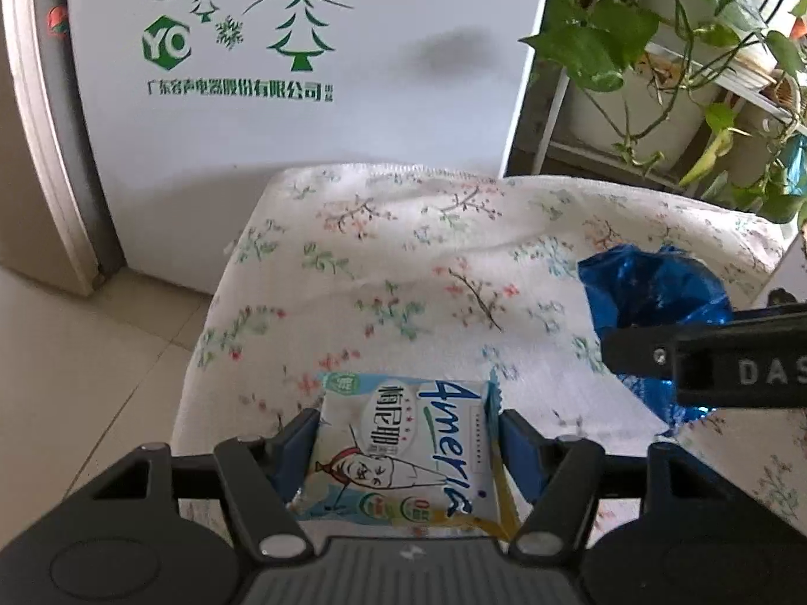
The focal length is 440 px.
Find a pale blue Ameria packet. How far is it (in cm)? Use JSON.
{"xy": [404, 451], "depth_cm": 13.0}
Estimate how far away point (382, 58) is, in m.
0.299
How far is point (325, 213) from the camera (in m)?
0.288
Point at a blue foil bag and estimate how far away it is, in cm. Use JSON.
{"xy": [633, 286], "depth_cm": 15.2}
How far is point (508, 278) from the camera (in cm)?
26.1
